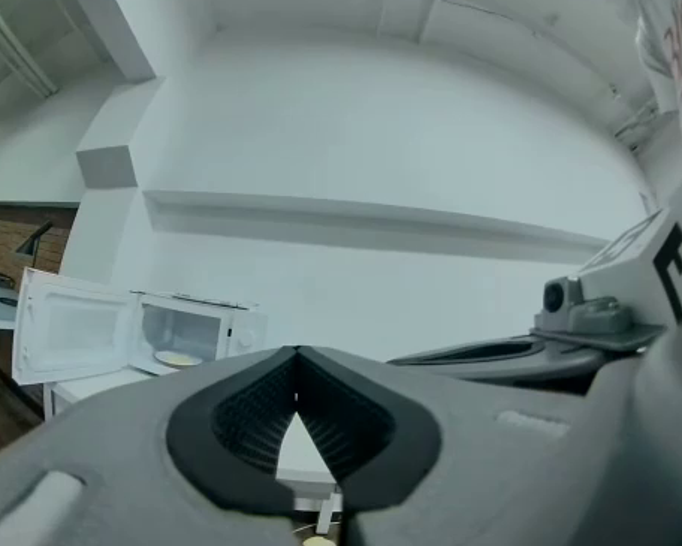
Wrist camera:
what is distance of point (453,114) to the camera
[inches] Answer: 44.1
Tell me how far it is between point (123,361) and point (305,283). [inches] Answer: 28.8
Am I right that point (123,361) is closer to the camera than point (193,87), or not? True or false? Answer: true
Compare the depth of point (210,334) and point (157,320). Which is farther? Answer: point (210,334)
